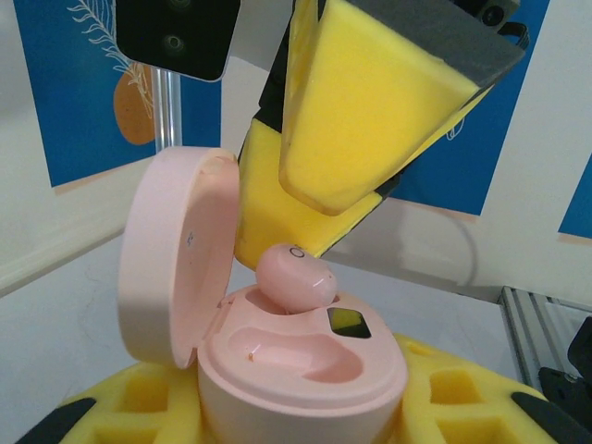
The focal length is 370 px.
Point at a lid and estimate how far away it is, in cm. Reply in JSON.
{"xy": [178, 250], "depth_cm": 5.2}
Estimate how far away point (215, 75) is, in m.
0.146
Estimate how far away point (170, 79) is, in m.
0.744
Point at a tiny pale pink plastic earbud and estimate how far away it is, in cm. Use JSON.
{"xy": [294, 279], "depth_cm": 8.3}
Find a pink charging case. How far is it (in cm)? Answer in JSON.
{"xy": [284, 379], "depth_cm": 5.5}
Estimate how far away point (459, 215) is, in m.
0.658
